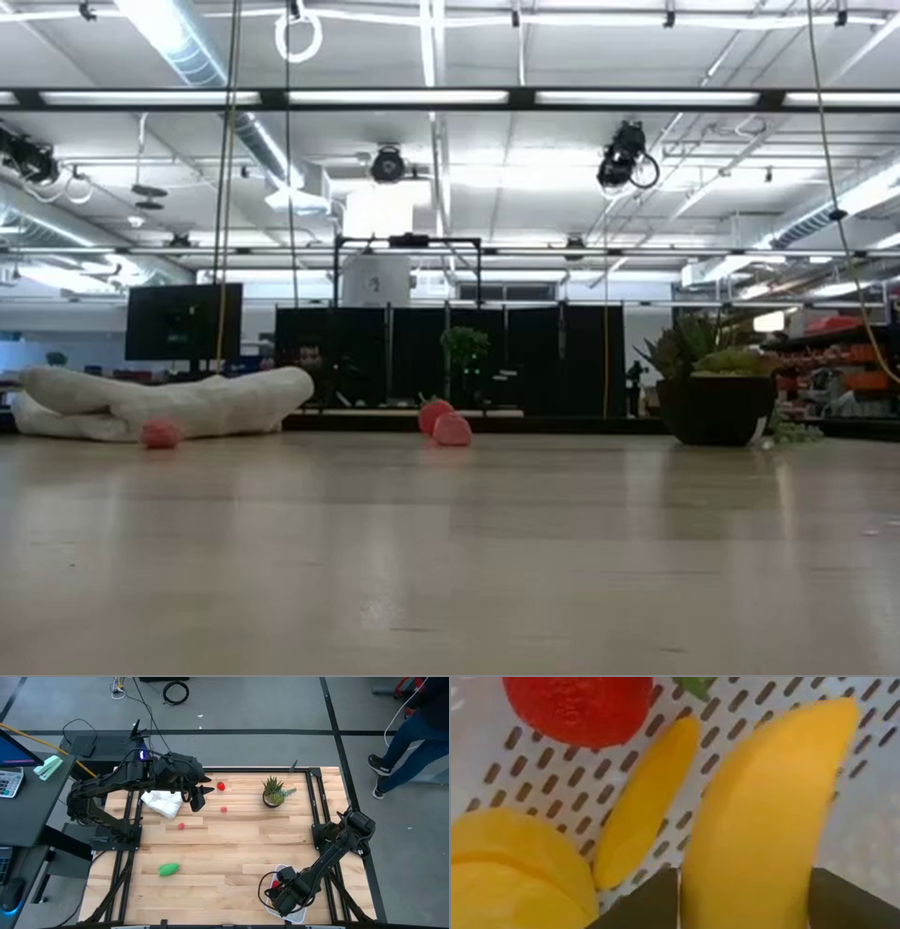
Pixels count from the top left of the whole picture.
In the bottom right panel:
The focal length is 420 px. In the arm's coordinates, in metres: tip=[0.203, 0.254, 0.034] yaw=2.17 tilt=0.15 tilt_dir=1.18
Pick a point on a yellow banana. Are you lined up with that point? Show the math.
Yellow banana: pixel (758, 859)
Where the gripper would land: (748, 878)
Gap right in the picture ≈ 0.000 m
Gap up in the picture ≈ 0.014 m
Picture right, in the arm's axes = (cos(yaw), sin(yaw)) = (cos(2.17), sin(2.17)) = (-0.564, 0.826)
Picture up, in the arm's axes = (-sin(yaw), cos(yaw)) = (-0.826, -0.564)
Move = gap right × picture right + gap up × picture up = 0.000 × (-0.564, 0.826) + 0.014 × (-0.826, -0.564) = (-0.012, -0.008) m
Goal = tip + move = (0.203, 0.254) + (-0.012, -0.008) = (0.191, 0.246) m
Length of the move = √((-0.012)² + (-0.008)²) = 0.014 m
Lined up (within 0.02 m)? 0.014 < 0.02, so yes
